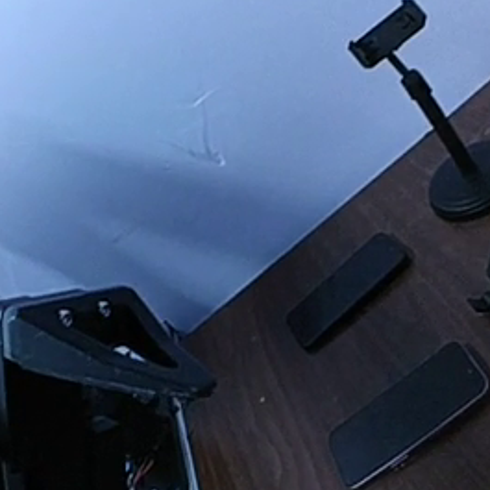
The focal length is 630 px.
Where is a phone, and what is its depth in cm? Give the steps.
Position in the image: (444, 389)
Opposite edges: (338, 469), (478, 362)
Apparent size = √((478 − 338)² + (469 − 362)²) = 176 px
Actual size ≈ 14.7 cm
Distance = focal length × actual size ÷ apparent size = 630 × 14.7 ÷ 176 = 52.6 cm
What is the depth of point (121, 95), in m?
0.733
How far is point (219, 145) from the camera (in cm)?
79.0
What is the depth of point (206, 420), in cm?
67.5
